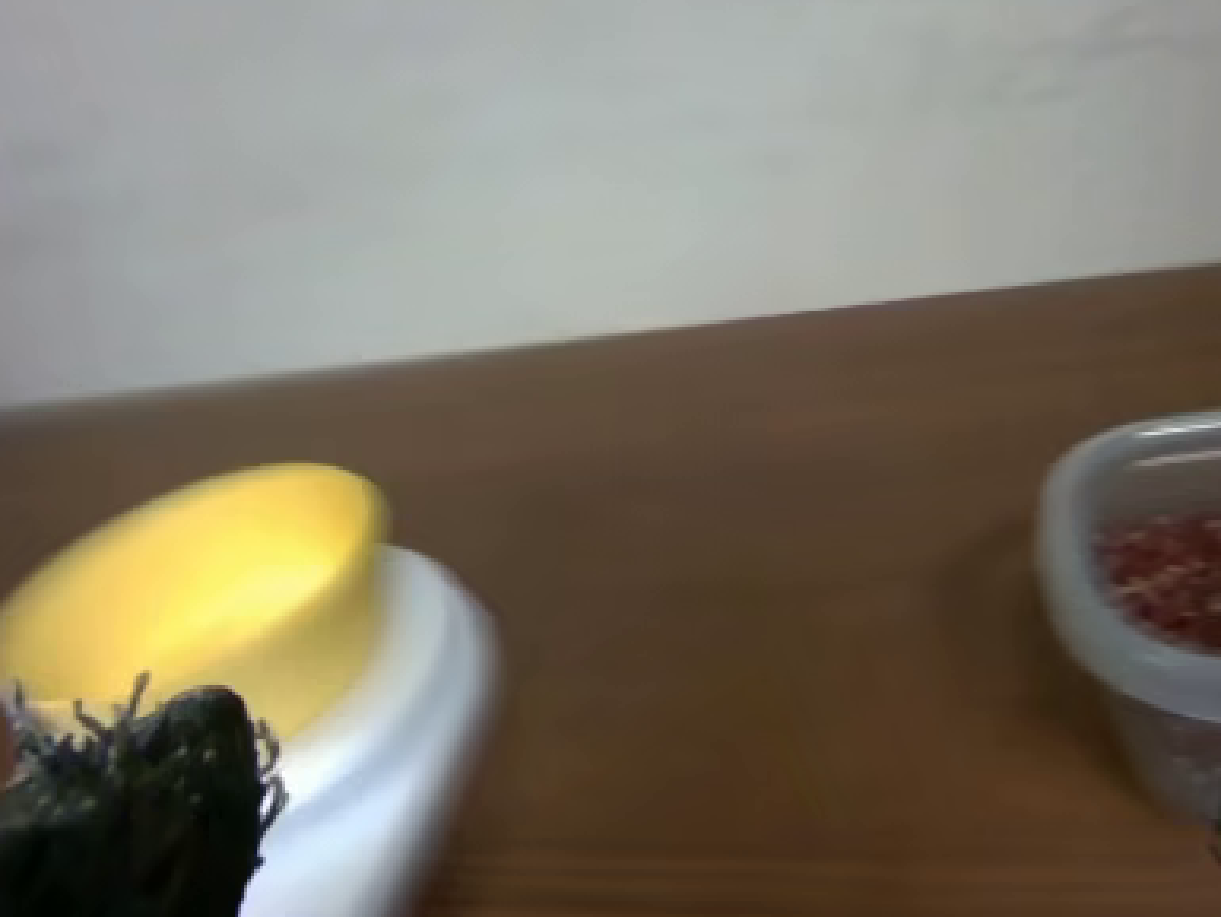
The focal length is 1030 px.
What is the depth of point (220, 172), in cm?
64.2
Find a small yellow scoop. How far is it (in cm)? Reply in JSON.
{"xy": [214, 591], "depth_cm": 38.2}
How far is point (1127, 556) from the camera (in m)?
0.31
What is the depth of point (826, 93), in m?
0.58
